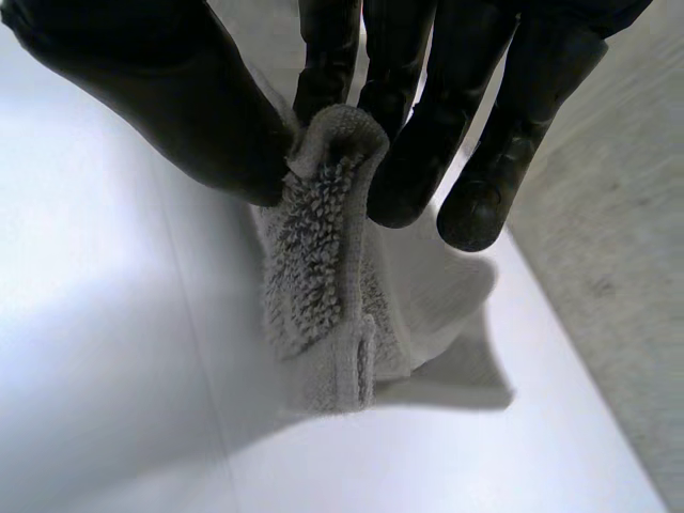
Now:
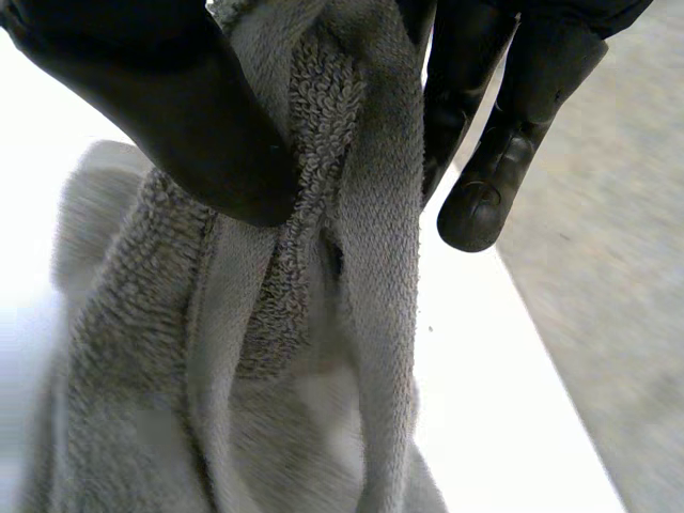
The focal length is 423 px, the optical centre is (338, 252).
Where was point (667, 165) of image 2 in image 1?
out of view
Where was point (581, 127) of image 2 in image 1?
out of view
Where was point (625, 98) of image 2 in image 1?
out of view
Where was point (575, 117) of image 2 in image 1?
out of view
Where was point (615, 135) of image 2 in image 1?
out of view
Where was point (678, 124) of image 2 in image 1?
out of view
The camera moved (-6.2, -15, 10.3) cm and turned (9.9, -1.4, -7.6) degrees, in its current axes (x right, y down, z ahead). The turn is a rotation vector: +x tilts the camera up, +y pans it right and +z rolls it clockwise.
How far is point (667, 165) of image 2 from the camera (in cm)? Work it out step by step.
Match in image 1: out of view, so can't triangulate
Estimated depth ≈ 55.9 cm
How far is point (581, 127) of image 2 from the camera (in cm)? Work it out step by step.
Match in image 1: out of view, so can't triangulate
Estimated depth ≈ 64.9 cm
